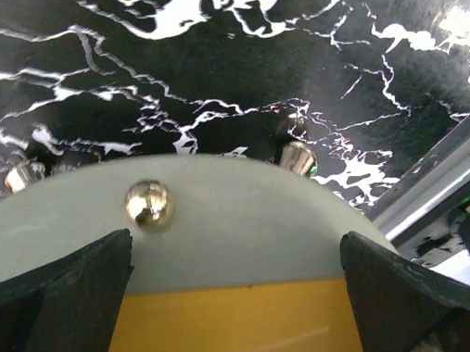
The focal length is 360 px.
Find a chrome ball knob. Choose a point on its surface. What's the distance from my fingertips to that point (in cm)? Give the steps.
Where the fingertips would meet: pixel (235, 238), depth ≈ 14.9 cm
Chrome ball knob: pixel (149, 199), depth ≈ 15.1 cm
Ahead = object depth − fingertip depth = 15.1 − 14.9 = 0.2 cm
Right of the fingertips ≈ -3.6 cm
Down from the fingertips ≈ -1.6 cm
Total distance = √(ahead² + right² + down²) = √(0.2² + (-3.6)² + (-1.6)²) = 3.9 cm
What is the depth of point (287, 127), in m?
0.208
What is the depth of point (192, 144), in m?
0.212
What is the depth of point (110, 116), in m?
0.190
